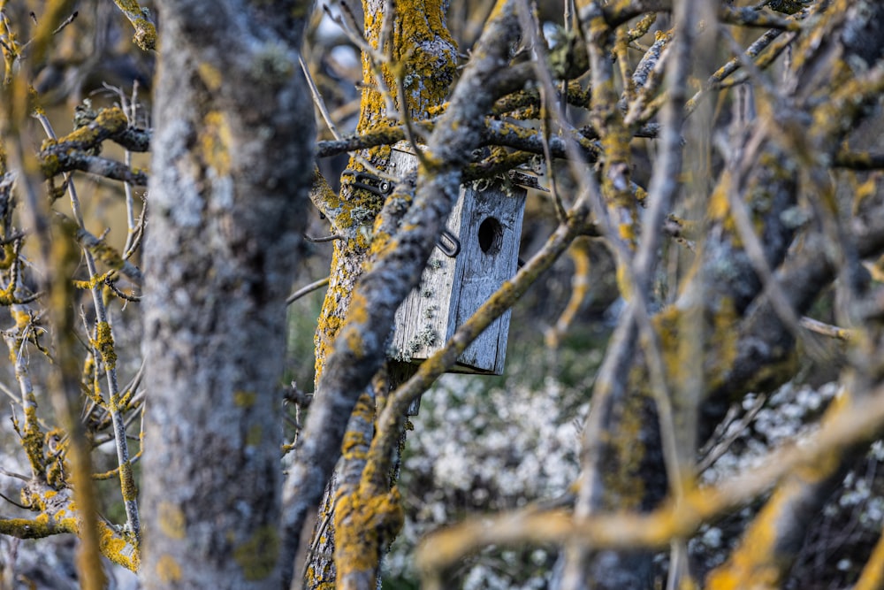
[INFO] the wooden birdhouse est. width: 0.4 ft
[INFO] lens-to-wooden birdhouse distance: 5.5 ft
